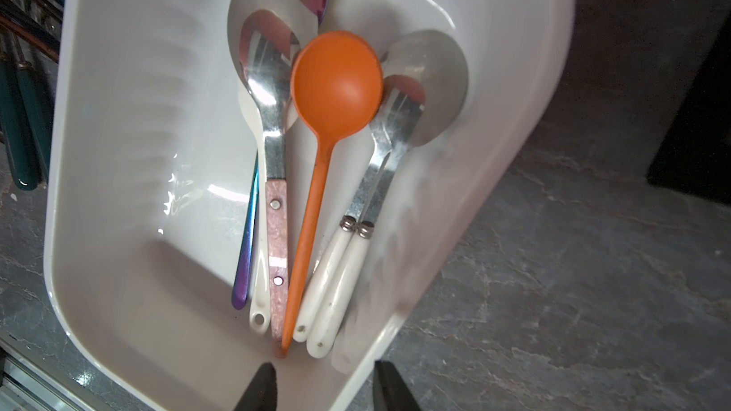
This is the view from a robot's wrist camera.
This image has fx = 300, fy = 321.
- Which way should you move, and how far in each direction, so you point directly at the orange spoon at (336, 78) (centimetres)? Round it.
- Right: 0 cm; up: 8 cm
- how far away is the orange spoon at (336, 78) from the camera in this shot
Measure in centimetres. Round it.
- 13 cm
